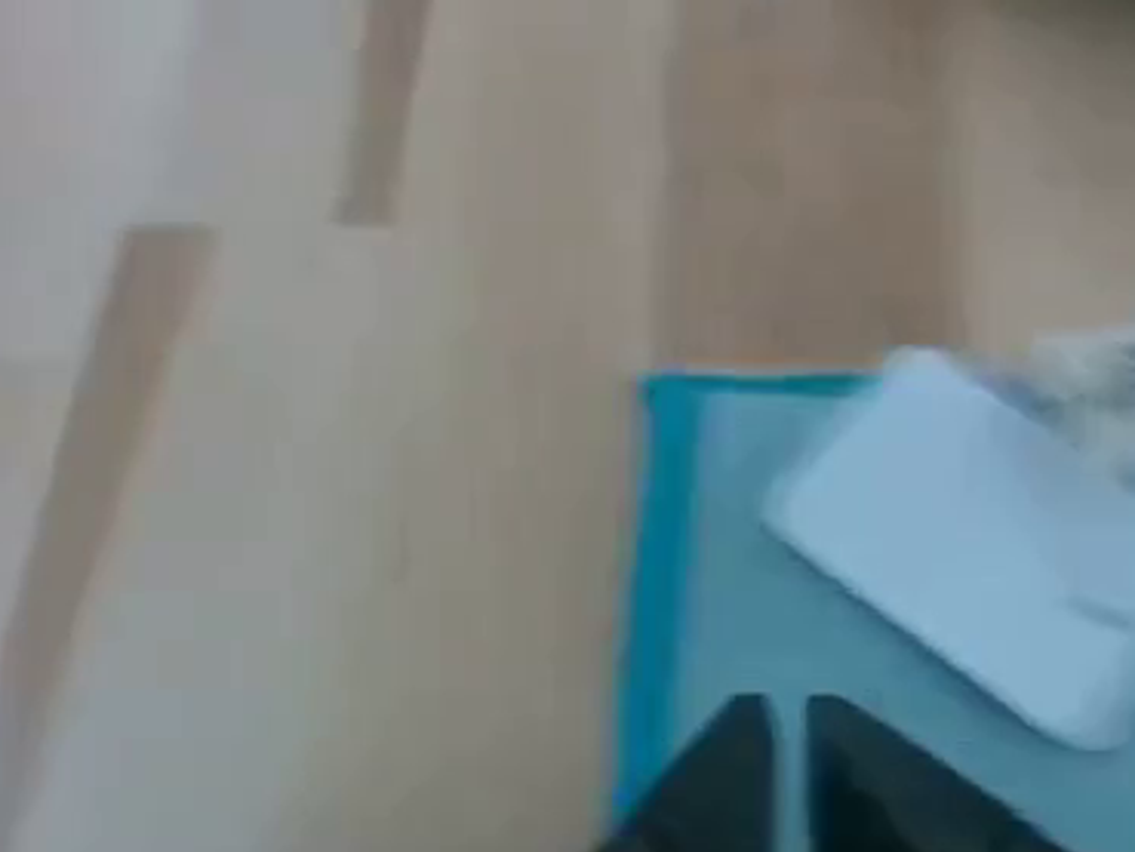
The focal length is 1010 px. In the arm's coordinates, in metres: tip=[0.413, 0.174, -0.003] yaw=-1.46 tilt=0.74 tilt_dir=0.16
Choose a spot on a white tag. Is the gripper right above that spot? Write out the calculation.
White tag: pixel (995, 576)
Spot straight below the gripper: (783, 754)
Gap right in the picture ≈ 0.028 m
Gap up in the picture ≈ 0.022 m
Picture right, in the arm's axes = (cos(yaw), sin(yaw)) = (cos(-1.46), sin(-1.46)) = (0.111, -0.994)
Picture up, in the arm's axes = (-sin(yaw), cos(yaw)) = (0.994, 0.111)
Move = gap right × picture right + gap up × picture up = 0.028 × (0.111, -0.994) + 0.022 × (0.994, 0.111) = (0.025, -0.025) m
New position = tip + move = (0.413, 0.174) + (0.025, -0.025) = (0.438, 0.149) m
Distance to move = √(0.025² + (-0.025)²) = 0.035 m
Lined up (within 0.02 m)? 0.035 ≥ 0.02, so no
